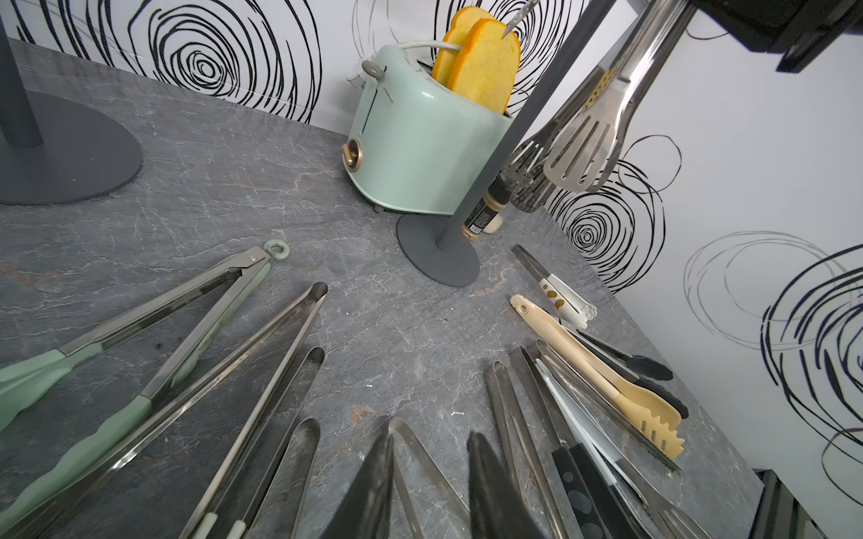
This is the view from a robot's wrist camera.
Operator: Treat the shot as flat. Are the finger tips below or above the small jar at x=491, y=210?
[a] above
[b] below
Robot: b
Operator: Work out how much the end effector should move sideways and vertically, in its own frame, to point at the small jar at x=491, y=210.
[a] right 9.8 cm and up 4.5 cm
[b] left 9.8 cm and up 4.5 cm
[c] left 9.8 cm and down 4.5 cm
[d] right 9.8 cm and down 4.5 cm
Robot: d
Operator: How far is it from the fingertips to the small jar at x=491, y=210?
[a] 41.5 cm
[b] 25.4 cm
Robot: a
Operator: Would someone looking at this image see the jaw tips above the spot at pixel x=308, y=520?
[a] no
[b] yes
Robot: b
